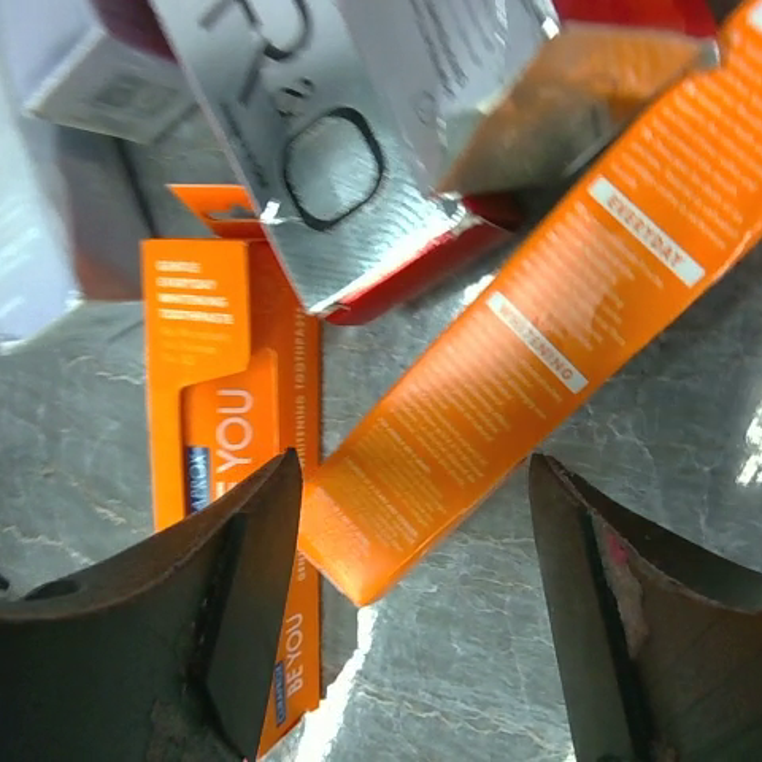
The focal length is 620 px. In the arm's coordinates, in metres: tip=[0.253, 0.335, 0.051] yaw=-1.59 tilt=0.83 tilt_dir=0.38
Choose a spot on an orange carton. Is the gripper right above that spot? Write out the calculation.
Orange carton: at (731, 150)
Where the gripper would land: (414, 469)
Error right in the image ≈ 0.065 m
Error up in the image ≈ 0.065 m
Image right, in the arm's axes = (cos(yaw), sin(yaw)) = (cos(-1.59), sin(-1.59)) = (-0.019, -1.000)
Image up, in the arm's axes = (-sin(yaw), cos(yaw)) = (1.000, -0.019)
Move = error right · image right + error up · image up = 0.065 · (-0.019, -1.000) + 0.065 · (1.000, -0.019) = (0.064, -0.066) m
Target = tip + move = (0.253, 0.335) + (0.064, -0.066) = (0.317, 0.269) m
Length of the move = √(0.064² + (-0.066)²) = 0.092 m
Lined up (within 0.02 m)? 0.092 ≥ 0.02, so no
